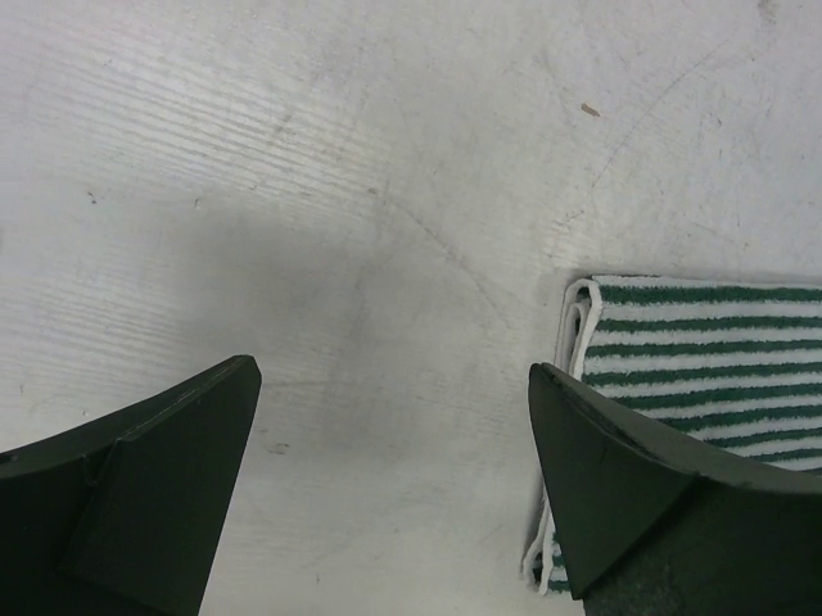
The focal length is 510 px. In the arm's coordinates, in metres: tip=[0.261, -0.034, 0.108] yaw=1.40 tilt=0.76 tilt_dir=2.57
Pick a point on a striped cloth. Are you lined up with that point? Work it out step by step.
Striped cloth: pixel (717, 359)
Where the gripper would land, going straight down: (331, 312)
Offset right in the image: about 0.240 m
Offset up in the image: about -0.044 m
Image right, in the arm's axes = (cos(yaw), sin(yaw)) = (cos(1.40), sin(1.40)) = (0.170, 0.985)
Image up, in the arm's axes = (-sin(yaw), cos(yaw)) = (-0.985, 0.170)
Move = offset right * image right + offset up * image up = 0.240 * (0.170, 0.985) + (-0.044) * (-0.985, 0.170) = (0.084, 0.229) m
Target = tip + move = (0.261, -0.034) + (0.084, 0.229) = (0.345, 0.195) m
Distance to move = sqrt(0.084^2 + 0.229^2) = 0.244 m
Lined up (within 0.02 m)? 0.244 >= 0.02, so no
